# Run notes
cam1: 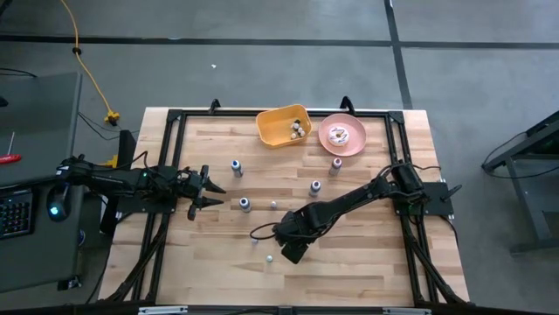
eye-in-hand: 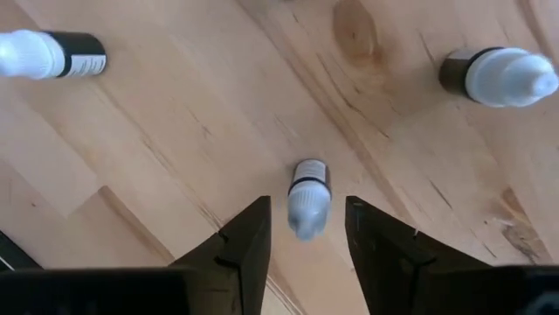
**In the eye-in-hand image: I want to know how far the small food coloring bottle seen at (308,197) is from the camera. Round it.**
11 cm

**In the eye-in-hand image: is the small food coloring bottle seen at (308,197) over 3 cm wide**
nope

